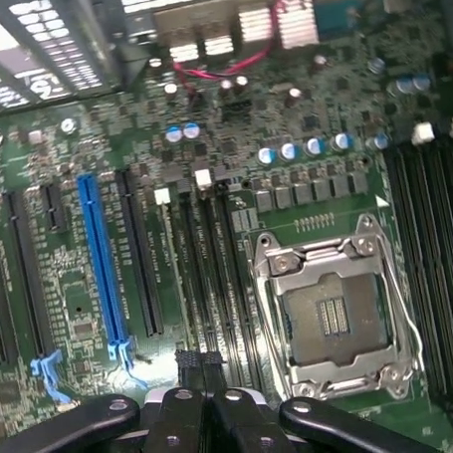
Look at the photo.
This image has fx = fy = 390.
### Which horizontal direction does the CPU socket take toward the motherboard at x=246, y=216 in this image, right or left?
Left.

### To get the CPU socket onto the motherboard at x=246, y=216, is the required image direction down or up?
Up.

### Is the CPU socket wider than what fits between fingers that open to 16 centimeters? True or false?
False.

